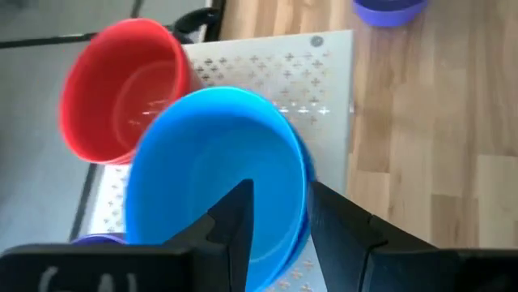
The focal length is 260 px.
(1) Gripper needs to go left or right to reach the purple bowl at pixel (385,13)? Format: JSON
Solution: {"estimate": "right"}
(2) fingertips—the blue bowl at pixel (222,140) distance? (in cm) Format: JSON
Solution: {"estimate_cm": 9}
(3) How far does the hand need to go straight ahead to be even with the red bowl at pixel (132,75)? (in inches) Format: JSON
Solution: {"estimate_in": 6}
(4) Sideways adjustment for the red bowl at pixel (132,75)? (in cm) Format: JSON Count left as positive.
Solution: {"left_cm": 13}
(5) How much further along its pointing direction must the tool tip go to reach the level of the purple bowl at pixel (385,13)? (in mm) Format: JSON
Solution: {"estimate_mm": 251}
